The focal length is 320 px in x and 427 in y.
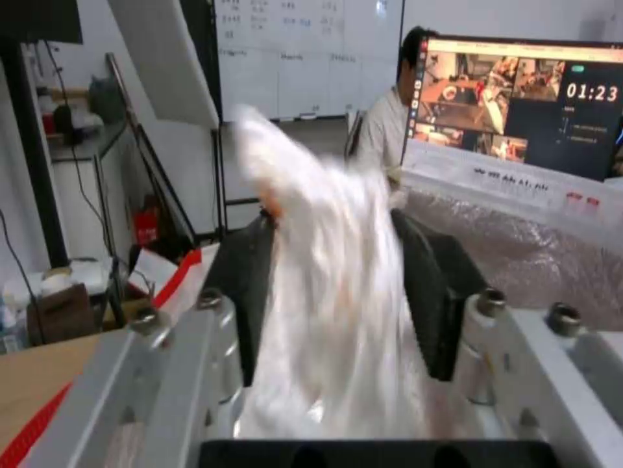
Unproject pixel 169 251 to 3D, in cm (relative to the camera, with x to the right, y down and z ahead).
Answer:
(-115.9, 11.6, 255.3)

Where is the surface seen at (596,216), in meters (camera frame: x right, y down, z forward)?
(0.197, -0.009, 0.219)

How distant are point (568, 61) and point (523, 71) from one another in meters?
0.127

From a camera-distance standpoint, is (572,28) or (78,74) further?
(572,28)

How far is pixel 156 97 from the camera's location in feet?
5.548

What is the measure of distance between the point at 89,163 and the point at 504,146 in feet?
5.963

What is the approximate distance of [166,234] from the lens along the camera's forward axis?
2691mm

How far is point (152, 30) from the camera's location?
1390 millimetres

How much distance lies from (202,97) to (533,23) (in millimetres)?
3644

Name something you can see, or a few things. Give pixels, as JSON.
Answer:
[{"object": "crumpled white tissue", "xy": [331, 312]}]

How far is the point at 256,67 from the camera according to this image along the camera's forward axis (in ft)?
8.339

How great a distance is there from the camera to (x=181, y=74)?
1435 millimetres

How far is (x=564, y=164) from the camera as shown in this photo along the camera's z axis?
1.061 m

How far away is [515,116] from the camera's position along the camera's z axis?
1.081 meters

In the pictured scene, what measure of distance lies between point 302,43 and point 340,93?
0.464 metres

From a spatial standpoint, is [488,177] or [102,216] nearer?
[488,177]

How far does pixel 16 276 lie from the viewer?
938 millimetres

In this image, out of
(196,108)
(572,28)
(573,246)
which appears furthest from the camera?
(572,28)
